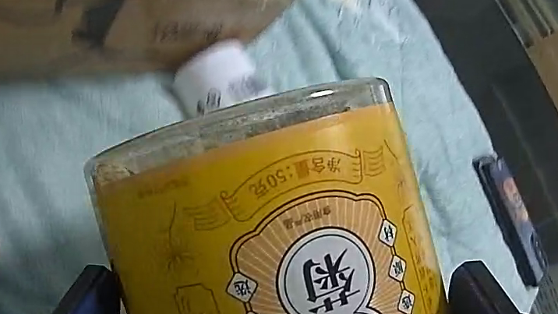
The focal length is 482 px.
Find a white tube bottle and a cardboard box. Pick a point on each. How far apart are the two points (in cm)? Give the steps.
White tube bottle: pixel (217, 76), depth ≈ 25.0 cm
Cardboard box: pixel (144, 33), depth ≈ 21.6 cm
Difference in the image plane ≈ 3.6 cm
Depth difference = 25.0 − 21.6 = 3.4 cm
Distance = √(difference in the image plane² + depth difference²) = √(3.6² + 3.4²) = 5.0 cm
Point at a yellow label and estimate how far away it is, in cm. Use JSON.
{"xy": [284, 259], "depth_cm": 8.9}
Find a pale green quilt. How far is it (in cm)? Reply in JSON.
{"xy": [362, 33], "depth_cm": 47.9}
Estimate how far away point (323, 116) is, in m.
0.094
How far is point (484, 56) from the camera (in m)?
2.407
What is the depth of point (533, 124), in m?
2.283
